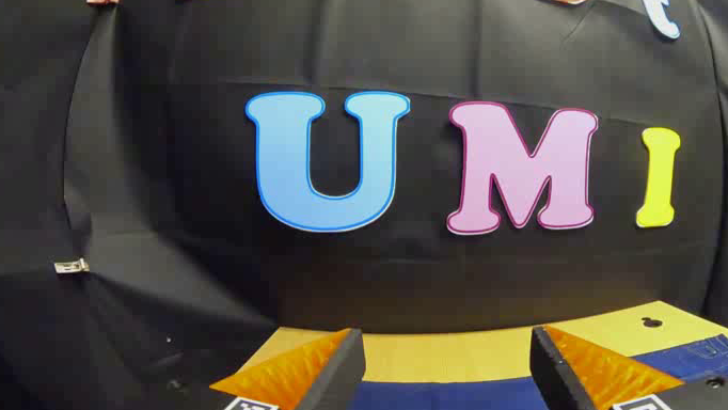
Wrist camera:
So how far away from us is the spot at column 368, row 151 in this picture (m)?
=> I'd estimate 0.635 m.
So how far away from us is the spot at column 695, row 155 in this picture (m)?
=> I'd estimate 0.595 m.
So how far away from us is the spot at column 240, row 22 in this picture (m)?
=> I'd estimate 0.623 m.
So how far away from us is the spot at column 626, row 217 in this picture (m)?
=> I'd estimate 0.634 m.
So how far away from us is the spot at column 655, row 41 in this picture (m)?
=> I'd estimate 0.557 m.
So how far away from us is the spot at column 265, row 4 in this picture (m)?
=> I'd estimate 0.615 m.
